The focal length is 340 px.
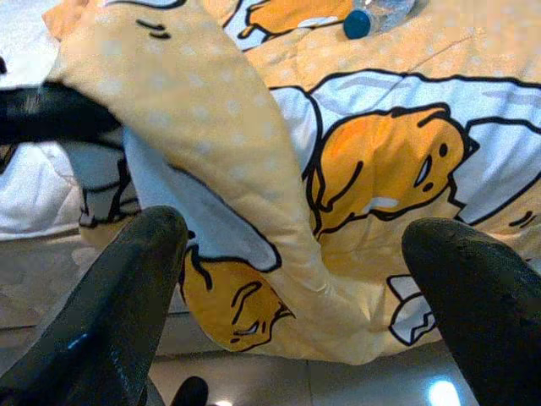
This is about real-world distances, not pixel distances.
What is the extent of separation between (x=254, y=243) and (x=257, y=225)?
24mm

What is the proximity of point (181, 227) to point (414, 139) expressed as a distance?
0.279 m

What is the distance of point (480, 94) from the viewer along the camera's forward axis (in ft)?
1.057

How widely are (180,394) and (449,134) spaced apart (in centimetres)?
71.6

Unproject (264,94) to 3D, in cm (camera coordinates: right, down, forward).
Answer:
(-0.6, -9.1, 29.4)

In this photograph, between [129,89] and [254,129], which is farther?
[254,129]

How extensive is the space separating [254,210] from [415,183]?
0.553 feet

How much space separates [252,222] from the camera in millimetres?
272

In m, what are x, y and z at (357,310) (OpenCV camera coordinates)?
(0.098, 0.124, 0.388)

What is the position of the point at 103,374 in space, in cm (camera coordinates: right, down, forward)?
(-2.9, 3.0, 5.9)

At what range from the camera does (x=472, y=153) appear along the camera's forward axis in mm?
320

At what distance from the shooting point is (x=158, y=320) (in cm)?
7.9

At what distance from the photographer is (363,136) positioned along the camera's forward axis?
0.322 m

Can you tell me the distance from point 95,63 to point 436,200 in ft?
1.037

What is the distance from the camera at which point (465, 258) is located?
0.075 meters

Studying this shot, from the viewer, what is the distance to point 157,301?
78 mm

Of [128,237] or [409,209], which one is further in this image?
[409,209]

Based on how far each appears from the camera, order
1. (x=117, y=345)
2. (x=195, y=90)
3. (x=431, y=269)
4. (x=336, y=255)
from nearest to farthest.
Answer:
(x=117, y=345)
(x=431, y=269)
(x=195, y=90)
(x=336, y=255)

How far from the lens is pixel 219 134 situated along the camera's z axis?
24.7 centimetres

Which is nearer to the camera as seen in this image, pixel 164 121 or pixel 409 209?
pixel 164 121

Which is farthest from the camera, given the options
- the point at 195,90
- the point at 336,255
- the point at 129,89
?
the point at 336,255

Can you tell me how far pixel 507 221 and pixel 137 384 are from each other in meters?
0.398

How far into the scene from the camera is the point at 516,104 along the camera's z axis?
1.050 ft
